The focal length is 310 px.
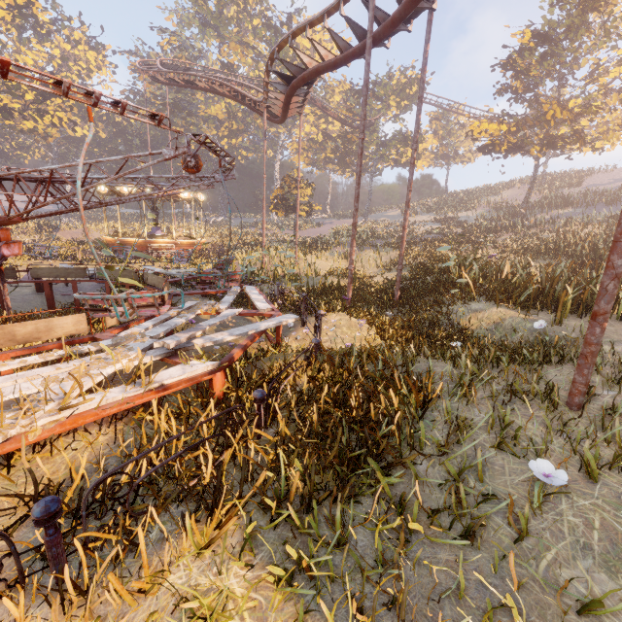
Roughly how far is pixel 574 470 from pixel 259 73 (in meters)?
61.8

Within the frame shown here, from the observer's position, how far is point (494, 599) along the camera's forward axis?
6.66ft

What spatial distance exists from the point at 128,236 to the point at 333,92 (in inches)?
1724

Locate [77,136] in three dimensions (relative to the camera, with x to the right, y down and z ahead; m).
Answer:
(-43.05, -32.13, 57.28)

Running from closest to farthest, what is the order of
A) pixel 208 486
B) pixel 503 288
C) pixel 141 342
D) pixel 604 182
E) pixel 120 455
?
pixel 208 486 < pixel 120 455 < pixel 141 342 < pixel 503 288 < pixel 604 182

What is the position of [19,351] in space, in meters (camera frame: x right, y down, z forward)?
(-4.31, 0.60, 4.61)

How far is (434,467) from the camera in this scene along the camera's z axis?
302 cm

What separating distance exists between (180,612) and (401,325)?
8.72 metres

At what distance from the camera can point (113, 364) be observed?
13.3 ft

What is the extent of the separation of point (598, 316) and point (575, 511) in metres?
2.18

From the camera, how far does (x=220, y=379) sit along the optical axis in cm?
437

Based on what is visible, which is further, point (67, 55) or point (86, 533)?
point (67, 55)

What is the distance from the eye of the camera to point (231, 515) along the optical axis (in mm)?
2510

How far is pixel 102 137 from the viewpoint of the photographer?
67.5m

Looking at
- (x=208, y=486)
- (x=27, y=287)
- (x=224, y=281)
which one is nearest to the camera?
(x=208, y=486)

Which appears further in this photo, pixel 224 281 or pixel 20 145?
pixel 20 145

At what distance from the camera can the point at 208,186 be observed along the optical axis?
30.6 feet

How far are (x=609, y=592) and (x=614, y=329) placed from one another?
805 centimetres

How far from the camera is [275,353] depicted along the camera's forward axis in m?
6.75

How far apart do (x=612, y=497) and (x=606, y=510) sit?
201 millimetres

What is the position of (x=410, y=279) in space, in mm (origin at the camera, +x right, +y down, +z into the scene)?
(4527, -1435, 14133)

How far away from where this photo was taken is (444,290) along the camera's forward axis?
10.8 m

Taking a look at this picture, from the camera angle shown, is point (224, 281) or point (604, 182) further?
point (604, 182)
